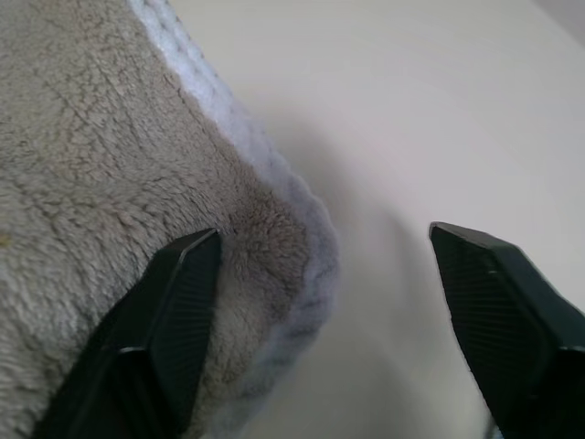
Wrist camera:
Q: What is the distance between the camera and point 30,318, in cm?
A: around 6.5 cm
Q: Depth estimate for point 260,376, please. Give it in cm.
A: around 8.4 cm
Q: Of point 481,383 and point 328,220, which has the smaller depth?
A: point 481,383
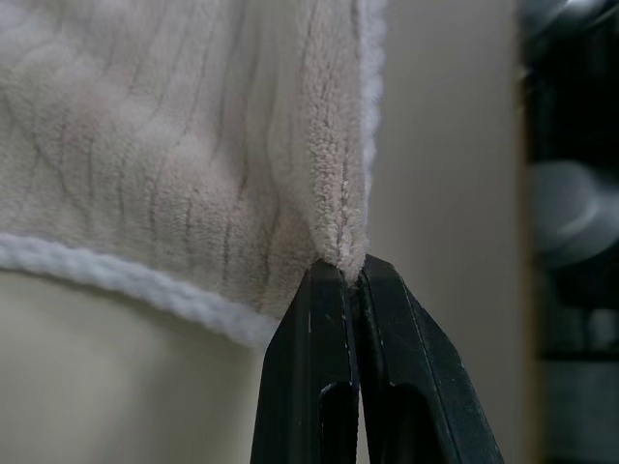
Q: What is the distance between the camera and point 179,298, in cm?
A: around 10.4 cm
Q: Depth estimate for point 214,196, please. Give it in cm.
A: around 10.6 cm
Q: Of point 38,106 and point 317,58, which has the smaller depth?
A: point 317,58
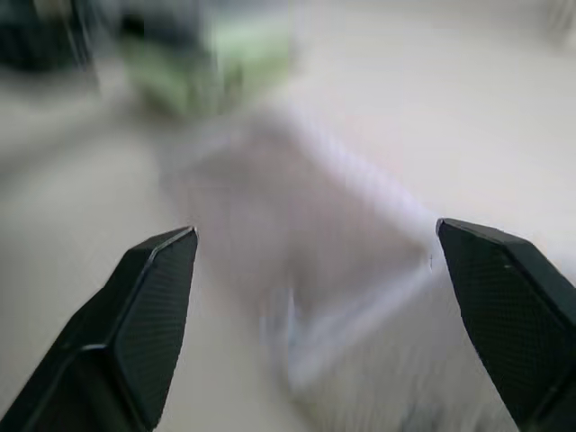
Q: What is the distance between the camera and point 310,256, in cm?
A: around 19.6 cm
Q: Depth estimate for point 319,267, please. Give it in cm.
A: around 18.9 cm
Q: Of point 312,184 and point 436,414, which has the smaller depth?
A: point 436,414
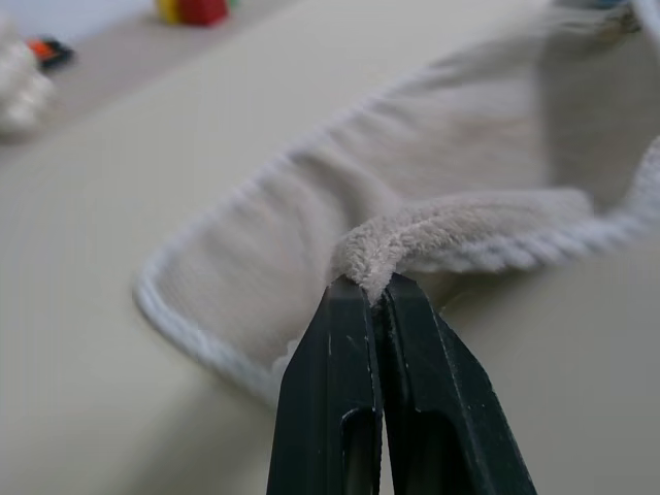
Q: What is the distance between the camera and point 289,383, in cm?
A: around 6.4 cm
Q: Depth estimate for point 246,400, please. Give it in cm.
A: around 15.3 cm
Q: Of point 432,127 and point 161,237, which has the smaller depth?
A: point 161,237
